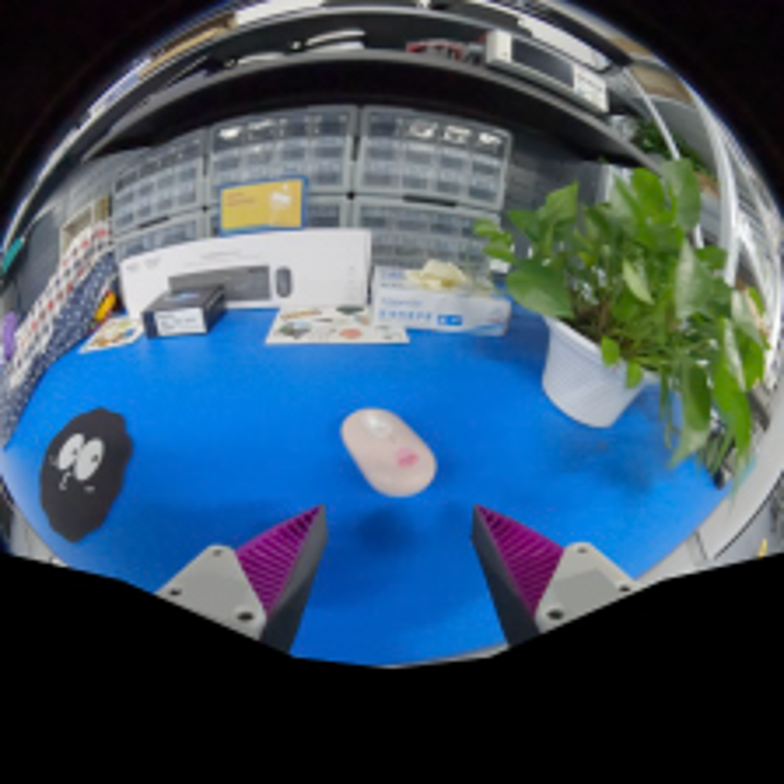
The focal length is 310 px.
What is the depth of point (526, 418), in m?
0.335
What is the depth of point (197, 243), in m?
0.416
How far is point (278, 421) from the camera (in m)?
0.298
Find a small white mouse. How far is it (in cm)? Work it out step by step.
Pixel: (386, 453)
Endpoints: (364, 476), (408, 431)
Size in the image = sqrt((408 - 364)**2 + (476 - 431)**2) = 63 px
Physical size ~ 5.4 cm
Depth = focal length * physical size / size in the image = 310 * 5.4 / 63 = 26.6 cm
